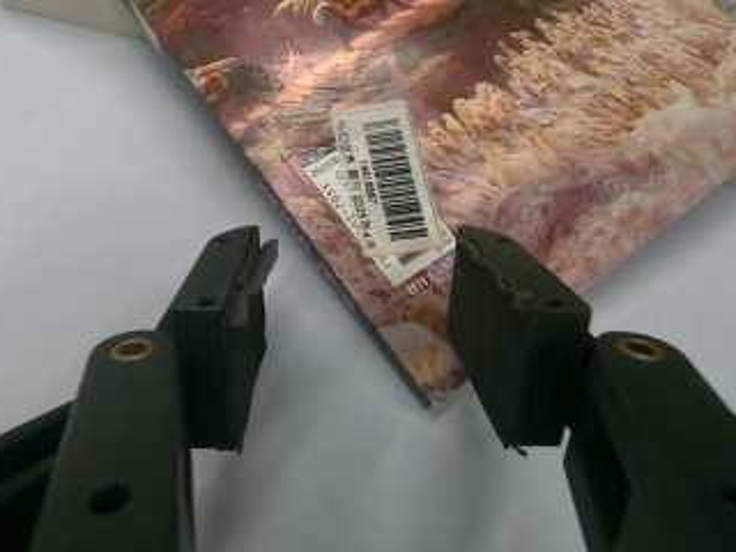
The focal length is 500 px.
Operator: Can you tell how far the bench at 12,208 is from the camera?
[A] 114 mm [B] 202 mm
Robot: [A]
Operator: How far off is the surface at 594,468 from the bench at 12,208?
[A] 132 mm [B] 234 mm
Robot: [A]
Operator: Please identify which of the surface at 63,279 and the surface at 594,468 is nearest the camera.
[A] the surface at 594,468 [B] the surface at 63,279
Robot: [A]
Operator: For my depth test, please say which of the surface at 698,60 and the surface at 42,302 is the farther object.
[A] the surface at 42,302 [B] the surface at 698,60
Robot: [B]
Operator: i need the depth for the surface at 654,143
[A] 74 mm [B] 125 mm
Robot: [B]
